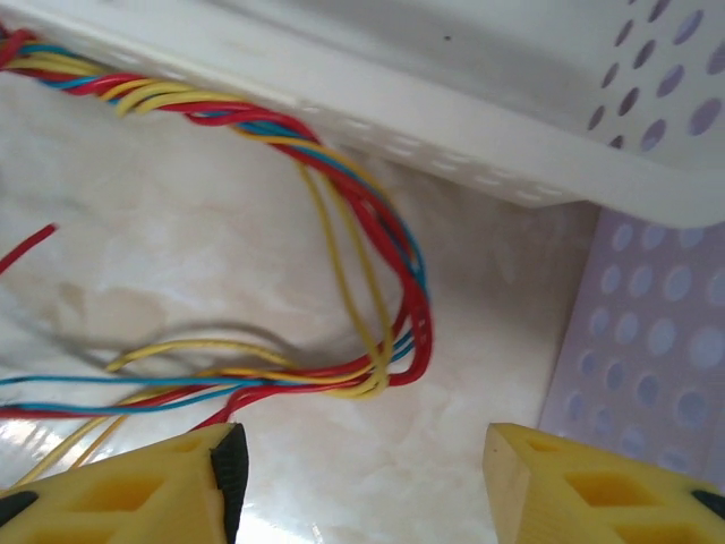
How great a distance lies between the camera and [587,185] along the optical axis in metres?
0.09

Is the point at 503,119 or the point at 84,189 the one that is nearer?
the point at 503,119

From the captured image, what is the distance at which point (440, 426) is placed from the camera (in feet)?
0.55

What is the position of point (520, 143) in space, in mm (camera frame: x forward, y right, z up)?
(85, 30, 26)

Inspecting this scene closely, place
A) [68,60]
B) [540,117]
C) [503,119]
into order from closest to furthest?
[503,119]
[68,60]
[540,117]

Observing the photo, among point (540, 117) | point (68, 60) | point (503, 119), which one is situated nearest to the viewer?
point (503, 119)

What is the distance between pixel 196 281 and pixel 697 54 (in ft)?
0.53

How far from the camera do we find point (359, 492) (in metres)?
0.17

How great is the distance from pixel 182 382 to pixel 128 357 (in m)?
0.02

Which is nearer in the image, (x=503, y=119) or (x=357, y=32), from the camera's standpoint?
(x=503, y=119)

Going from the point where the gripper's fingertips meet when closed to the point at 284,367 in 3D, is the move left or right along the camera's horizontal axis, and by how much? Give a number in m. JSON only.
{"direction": "left", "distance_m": 0.029}

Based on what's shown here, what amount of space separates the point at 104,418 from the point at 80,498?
0.11 metres

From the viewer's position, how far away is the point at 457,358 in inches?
6.58

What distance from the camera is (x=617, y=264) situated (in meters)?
0.14

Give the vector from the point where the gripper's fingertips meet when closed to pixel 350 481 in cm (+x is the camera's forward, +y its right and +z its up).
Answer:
(7.2, -0.5, -4.1)

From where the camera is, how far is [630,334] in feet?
0.42

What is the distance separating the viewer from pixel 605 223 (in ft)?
0.52

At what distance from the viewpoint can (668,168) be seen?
0.09 metres

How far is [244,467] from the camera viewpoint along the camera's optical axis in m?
0.09

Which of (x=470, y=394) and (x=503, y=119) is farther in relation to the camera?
(x=470, y=394)

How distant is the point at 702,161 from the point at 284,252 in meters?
0.12

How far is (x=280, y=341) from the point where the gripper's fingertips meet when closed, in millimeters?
76

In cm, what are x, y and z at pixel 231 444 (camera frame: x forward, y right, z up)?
(8.4, -2.5, -3.2)

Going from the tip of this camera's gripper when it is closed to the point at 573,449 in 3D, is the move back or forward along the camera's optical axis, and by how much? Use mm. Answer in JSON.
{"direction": "back", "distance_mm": 17}

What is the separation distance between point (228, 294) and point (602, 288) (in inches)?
5.10

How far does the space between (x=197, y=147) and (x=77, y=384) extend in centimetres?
9.5

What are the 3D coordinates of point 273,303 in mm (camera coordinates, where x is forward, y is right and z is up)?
(162, -32, -10)
